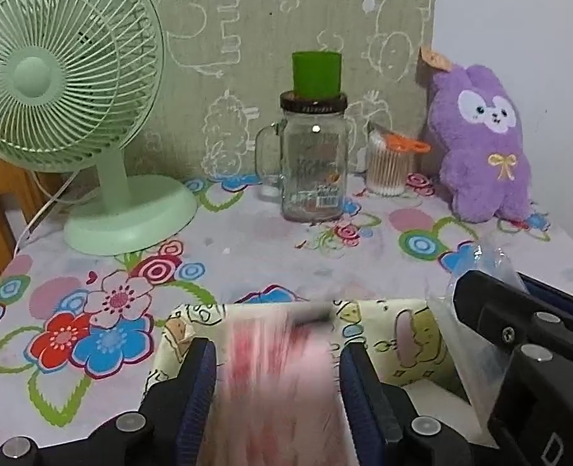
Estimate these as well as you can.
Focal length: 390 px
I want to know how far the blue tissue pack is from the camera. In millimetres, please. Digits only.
not found
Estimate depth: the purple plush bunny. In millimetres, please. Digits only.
428
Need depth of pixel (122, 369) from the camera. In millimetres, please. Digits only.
270
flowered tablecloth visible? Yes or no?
yes
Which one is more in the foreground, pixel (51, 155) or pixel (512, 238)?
pixel (51, 155)
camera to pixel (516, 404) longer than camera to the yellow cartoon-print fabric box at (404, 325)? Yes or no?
no
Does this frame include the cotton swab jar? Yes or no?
yes
